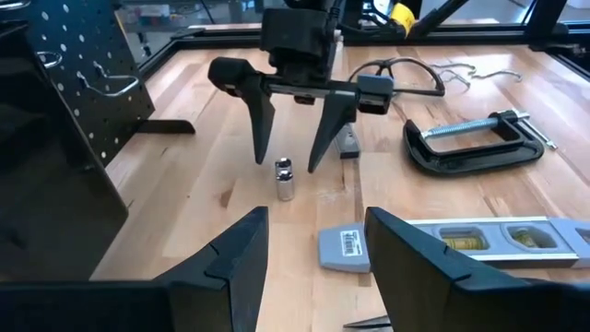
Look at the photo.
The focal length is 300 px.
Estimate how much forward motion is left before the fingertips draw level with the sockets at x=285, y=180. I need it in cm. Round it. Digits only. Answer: 17
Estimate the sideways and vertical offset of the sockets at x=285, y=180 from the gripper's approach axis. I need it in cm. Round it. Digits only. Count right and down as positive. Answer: -2, 5
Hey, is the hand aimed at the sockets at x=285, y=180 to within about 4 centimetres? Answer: no
